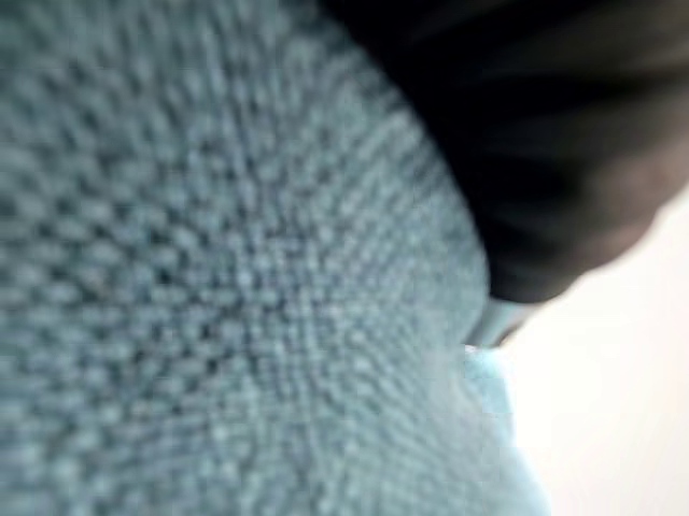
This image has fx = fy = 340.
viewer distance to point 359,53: 67 millimeters
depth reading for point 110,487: 36 millimeters
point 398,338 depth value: 69 millimeters
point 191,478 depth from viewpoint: 44 millimeters
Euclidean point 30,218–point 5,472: 24 millimeters
